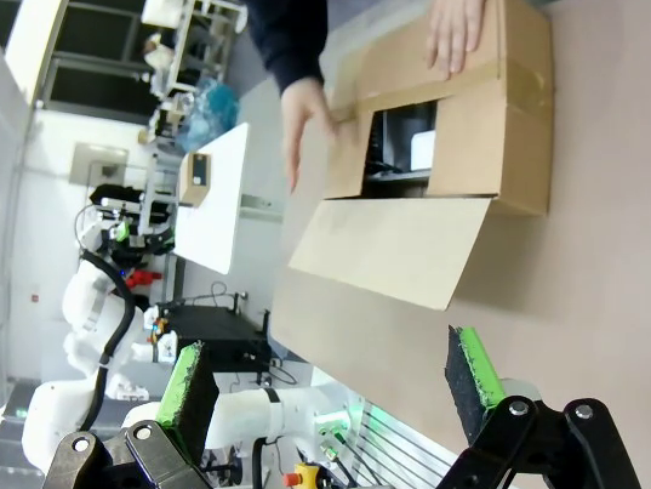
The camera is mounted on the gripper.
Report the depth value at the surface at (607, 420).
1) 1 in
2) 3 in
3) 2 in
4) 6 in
2
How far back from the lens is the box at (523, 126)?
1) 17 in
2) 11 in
1
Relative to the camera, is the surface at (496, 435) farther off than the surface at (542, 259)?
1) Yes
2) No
2
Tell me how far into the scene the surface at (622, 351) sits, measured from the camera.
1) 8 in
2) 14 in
2
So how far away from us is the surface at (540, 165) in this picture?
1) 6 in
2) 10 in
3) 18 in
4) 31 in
3
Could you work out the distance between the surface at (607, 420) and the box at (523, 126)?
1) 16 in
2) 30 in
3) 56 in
1
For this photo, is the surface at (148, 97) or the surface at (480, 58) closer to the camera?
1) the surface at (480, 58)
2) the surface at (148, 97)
1
